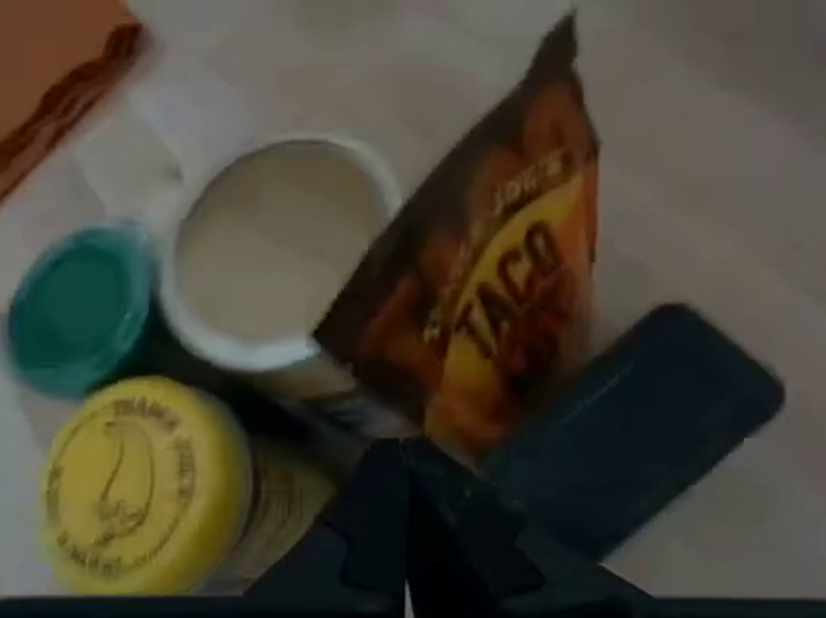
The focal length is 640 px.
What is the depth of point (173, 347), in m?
0.156
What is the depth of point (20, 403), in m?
0.299
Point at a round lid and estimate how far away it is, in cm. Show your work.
Location: (147, 470)
Opposite edges: (44, 485), (249, 485)
Span in pixels = 249 - 44 = 205 px
Physical span ≈ 4.7 cm
Distance = focal length * physical span / span in pixels = 640 * 4.7 / 205 = 14.7 cm
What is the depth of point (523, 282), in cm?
15.5
